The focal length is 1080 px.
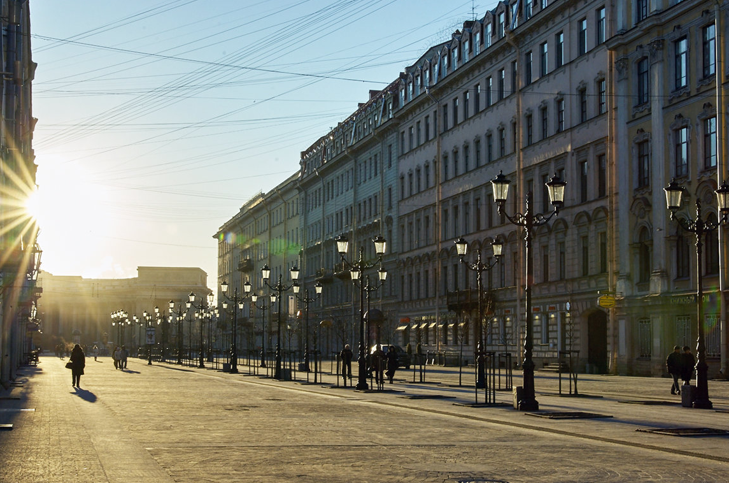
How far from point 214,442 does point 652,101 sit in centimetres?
3604

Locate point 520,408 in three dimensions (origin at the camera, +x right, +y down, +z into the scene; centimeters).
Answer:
(371, 397, 2559)

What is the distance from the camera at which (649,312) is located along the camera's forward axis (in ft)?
160

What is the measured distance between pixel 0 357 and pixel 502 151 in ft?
122

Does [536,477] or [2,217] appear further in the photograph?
[2,217]

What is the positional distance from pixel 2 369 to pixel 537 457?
26519mm

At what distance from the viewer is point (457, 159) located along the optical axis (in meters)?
73.7

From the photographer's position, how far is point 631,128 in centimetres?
5063

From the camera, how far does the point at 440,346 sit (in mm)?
74827

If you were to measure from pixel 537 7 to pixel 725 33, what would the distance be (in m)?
18.5

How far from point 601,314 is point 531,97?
14.3m

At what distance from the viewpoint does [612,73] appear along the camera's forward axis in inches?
2052

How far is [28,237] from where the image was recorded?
47.3m

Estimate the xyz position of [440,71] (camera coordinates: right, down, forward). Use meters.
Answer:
(5.40, -12.08, 76.82)

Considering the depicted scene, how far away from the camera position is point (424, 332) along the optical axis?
7890 centimetres

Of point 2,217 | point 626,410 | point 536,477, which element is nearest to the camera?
point 536,477

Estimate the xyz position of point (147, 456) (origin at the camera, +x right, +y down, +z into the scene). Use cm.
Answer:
(-307, 304, 1524)

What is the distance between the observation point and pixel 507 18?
64739mm

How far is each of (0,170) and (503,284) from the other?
132 feet

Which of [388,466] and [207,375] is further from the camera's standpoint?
[207,375]

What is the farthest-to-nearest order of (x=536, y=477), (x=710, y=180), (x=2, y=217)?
1. (x=710, y=180)
2. (x=2, y=217)
3. (x=536, y=477)

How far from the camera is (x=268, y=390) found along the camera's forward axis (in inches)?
1534

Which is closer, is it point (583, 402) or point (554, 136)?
point (583, 402)
